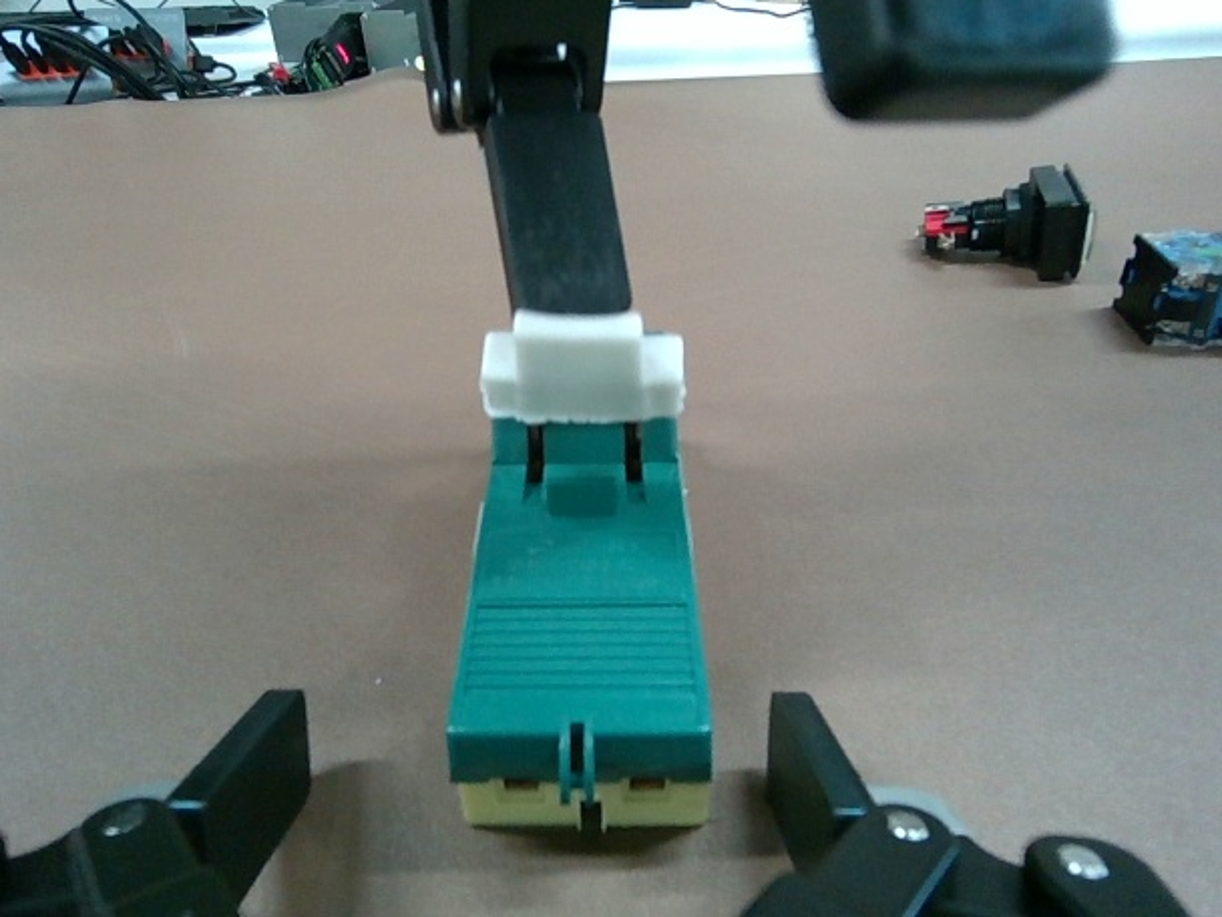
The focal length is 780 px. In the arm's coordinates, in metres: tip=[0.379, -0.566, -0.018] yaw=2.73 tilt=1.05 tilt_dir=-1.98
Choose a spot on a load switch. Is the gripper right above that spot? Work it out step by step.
Load switch: pixel (581, 618)
Spot straight below the gripper: (536, 737)
Gap right in the image ≈ 0.011 m
Gap up in the image ≈ -0.003 m
Image right, in the arm's axes = (cos(yaw), sin(yaw)) = (cos(2.73), sin(2.73)) = (-0.916, 0.400)
Image up, in the arm's axes = (-sin(yaw), cos(yaw)) = (-0.400, -0.916)
Move = gap right × image right + gap up × image up = 0.011 × (-0.916, 0.400) + (-0.003) × (-0.400, -0.916) = (-0.009, 0.007) m
Goal = tip + move = (0.379, -0.566) + (-0.009, 0.007) = (0.370, -0.559) m
Length of the move = √((-0.009)² + 0.007²) = 0.011 m
Lined up (within 0.02 m)? 0.011 < 0.02, so yes
